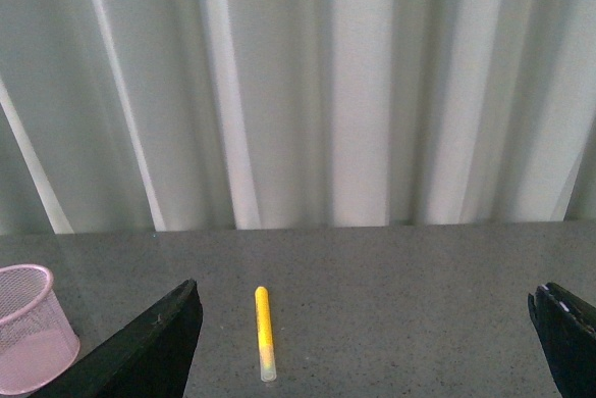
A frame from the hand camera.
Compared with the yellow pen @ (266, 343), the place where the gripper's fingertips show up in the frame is higher.
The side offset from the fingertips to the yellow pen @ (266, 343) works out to 2.9 in to the left.
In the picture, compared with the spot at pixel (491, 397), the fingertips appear higher.
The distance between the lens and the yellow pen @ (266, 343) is 17.5 in.
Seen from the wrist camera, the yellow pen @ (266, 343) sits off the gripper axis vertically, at 11.3 in down.
